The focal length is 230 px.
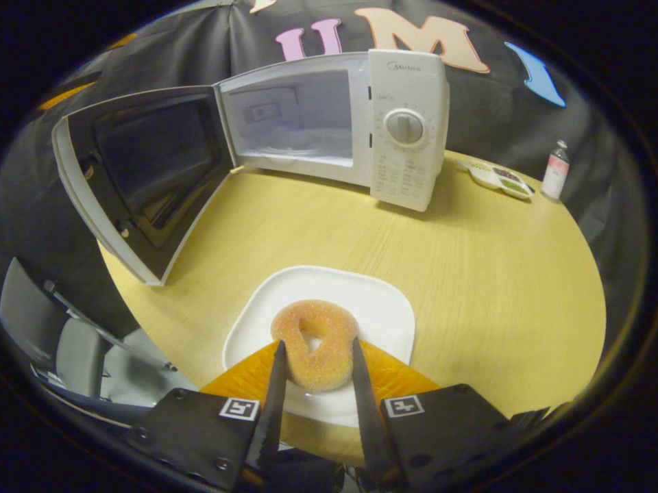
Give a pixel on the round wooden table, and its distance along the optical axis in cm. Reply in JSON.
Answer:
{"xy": [480, 274], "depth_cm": 21.5}

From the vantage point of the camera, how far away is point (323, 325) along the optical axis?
149mm

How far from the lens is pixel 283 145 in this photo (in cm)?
38.2

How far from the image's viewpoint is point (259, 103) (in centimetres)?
32.2

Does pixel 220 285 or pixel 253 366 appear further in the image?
pixel 220 285

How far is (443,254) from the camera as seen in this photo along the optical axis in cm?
24.1

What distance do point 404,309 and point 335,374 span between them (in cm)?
10.3

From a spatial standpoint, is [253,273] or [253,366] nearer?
[253,366]

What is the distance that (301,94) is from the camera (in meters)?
0.30

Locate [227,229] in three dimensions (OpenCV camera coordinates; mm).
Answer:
(-147, -30, 297)

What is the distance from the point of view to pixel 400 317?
0.607 ft

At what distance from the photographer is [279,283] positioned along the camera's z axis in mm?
220

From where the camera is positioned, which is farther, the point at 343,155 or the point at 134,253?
the point at 343,155

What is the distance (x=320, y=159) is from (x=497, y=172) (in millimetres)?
431

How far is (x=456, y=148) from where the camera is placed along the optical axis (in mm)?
557

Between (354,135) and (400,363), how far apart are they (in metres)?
0.30

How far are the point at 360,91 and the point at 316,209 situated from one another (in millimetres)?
199

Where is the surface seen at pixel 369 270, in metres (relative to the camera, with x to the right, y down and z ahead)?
(0.043, 0.029, 0.232)
